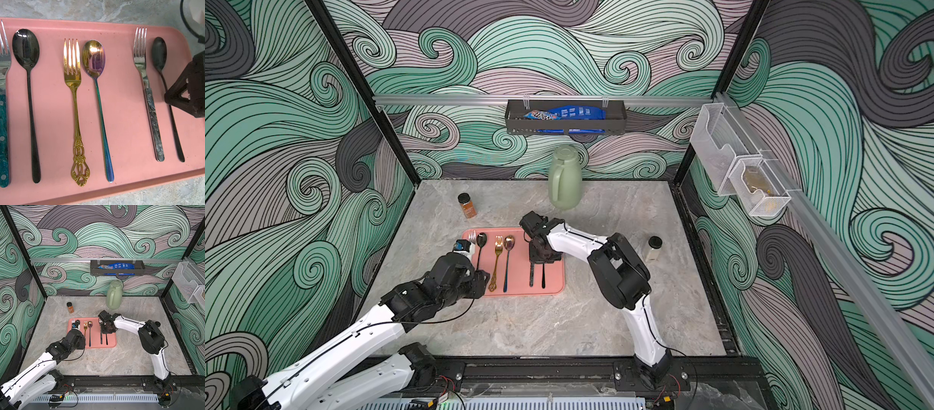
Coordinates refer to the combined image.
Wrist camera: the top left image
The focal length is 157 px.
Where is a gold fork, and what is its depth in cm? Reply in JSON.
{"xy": [72, 63], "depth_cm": 25.6}
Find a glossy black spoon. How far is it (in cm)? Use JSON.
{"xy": [26, 46], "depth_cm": 23.3}
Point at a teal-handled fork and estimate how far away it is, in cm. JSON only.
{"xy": [2, 79], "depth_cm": 22.7}
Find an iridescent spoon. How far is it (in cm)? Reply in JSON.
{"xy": [94, 56], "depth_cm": 24.7}
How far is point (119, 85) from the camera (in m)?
0.269
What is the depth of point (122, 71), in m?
0.277
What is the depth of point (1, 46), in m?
0.239
